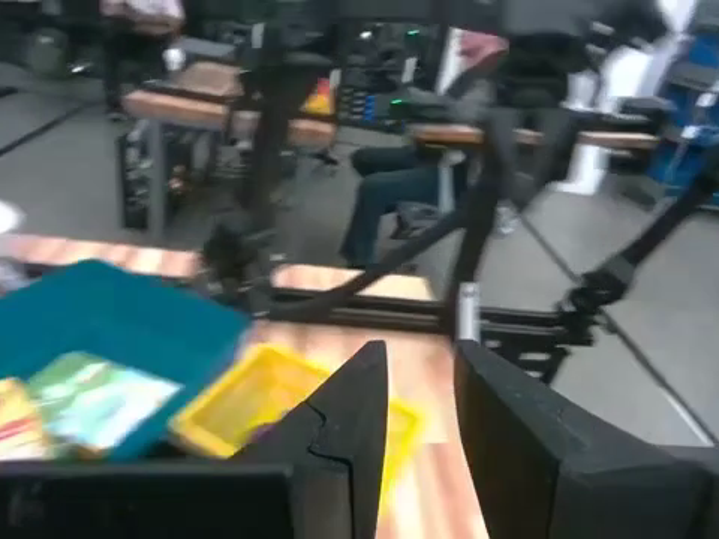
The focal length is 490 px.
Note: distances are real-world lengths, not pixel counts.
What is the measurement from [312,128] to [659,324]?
2368mm

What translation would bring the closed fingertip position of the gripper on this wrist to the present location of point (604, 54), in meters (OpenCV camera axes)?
(0.173, -0.185, 0.254)

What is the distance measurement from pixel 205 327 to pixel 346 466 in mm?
426

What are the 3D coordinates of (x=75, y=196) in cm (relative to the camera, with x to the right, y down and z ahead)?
(-159.9, -41.0, 279.4)

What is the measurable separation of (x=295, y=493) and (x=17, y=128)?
4341 mm

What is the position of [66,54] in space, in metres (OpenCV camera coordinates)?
(-2.550, -1.875, 4.323)

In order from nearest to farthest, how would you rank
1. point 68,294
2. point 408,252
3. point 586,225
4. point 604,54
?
point 604,54
point 68,294
point 408,252
point 586,225

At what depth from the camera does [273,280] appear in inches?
33.31

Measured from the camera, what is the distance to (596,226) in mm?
4153

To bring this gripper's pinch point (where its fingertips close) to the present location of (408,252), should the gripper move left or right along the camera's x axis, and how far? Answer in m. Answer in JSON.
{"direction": "right", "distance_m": 0.061}

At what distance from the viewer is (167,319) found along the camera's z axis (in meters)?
0.472

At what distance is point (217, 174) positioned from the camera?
2959mm

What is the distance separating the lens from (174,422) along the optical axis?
341mm

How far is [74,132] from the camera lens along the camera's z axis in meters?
3.641

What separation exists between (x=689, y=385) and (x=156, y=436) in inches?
108.15

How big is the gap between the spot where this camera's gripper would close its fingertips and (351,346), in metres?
0.657

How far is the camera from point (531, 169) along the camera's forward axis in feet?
1.100

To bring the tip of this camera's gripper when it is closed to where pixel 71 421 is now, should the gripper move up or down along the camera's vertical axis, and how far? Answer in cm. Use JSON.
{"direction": "down", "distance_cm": 9.1}

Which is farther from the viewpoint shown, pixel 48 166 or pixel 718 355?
pixel 48 166

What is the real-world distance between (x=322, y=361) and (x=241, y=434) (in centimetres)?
32.3

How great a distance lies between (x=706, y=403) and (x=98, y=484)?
285.7cm

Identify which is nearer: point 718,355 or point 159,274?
point 159,274

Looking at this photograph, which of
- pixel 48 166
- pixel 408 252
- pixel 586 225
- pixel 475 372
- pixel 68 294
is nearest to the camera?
pixel 475 372

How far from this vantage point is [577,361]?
239.2 centimetres

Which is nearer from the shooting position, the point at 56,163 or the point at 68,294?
the point at 68,294

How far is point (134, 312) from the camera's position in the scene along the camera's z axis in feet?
1.588

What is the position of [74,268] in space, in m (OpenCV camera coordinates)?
(-0.267, -0.001, 0.463)
